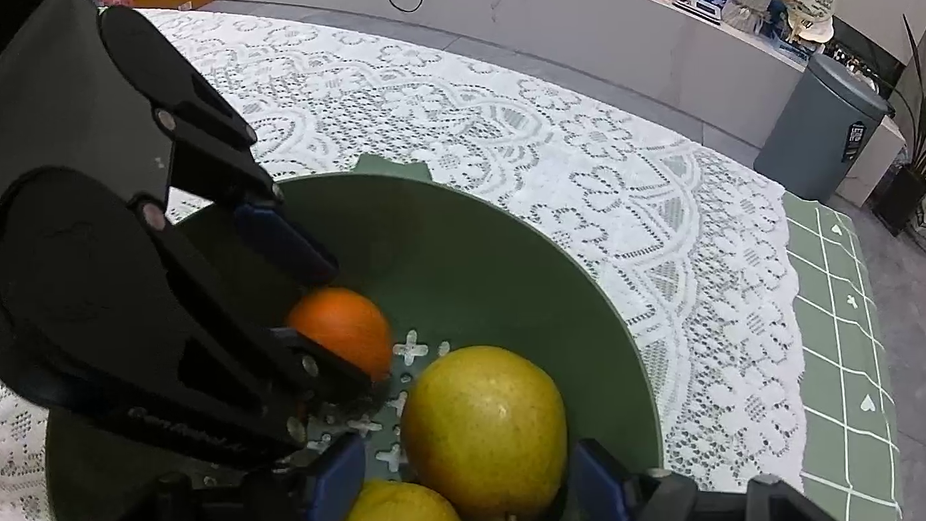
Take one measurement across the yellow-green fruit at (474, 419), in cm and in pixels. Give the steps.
Physical span: about 6.3 cm
Edge pixels: (421, 374), (556, 489)
Apparent span = sqrt((556 - 421)^2 + (489 - 374)^2) = 177 px
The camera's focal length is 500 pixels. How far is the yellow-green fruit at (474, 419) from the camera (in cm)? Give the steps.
Distance from the camera = focal length * physical span / apparent span = 500 * 6.3 / 177 = 17.8 cm
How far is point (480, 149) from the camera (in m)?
0.35
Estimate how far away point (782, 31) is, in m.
1.10
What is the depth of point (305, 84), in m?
0.38
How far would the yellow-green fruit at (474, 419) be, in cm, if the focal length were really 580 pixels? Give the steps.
Distance from the camera = focal length * physical span / apparent span = 580 * 6.3 / 177 = 20.6 cm
